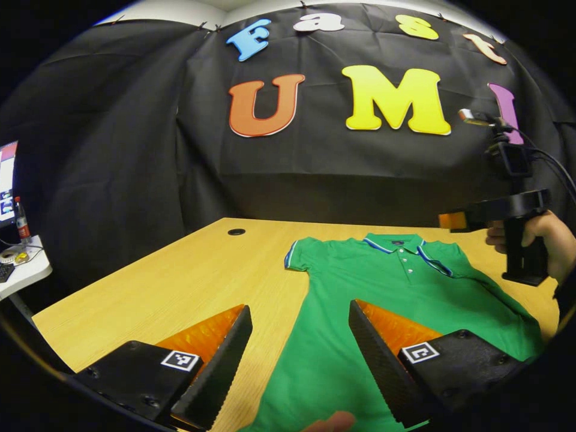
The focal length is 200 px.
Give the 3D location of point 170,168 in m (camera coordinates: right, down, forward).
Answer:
(-0.469, -0.209, 0.631)

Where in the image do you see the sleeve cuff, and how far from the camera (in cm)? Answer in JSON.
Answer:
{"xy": [290, 254], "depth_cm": 38.3}

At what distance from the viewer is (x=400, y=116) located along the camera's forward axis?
42.4 centimetres

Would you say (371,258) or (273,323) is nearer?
(273,323)

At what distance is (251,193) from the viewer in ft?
2.140

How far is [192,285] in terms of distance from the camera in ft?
0.984

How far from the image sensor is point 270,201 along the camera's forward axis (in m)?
0.637

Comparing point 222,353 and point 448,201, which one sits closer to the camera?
point 222,353

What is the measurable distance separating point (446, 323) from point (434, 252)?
23.0 centimetres

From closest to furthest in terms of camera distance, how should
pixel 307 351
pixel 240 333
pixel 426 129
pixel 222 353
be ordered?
pixel 222 353 → pixel 240 333 → pixel 307 351 → pixel 426 129

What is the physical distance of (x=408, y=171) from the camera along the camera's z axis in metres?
0.457

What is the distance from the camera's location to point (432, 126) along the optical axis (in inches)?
15.29

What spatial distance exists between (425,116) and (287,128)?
1.434 feet

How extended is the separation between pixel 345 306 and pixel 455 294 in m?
0.188

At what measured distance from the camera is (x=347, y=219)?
56.7 centimetres

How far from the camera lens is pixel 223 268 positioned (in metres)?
0.358

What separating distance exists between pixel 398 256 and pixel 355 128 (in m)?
0.418

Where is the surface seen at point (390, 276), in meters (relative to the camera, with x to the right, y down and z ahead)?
(0.175, 0.122, 0.284)
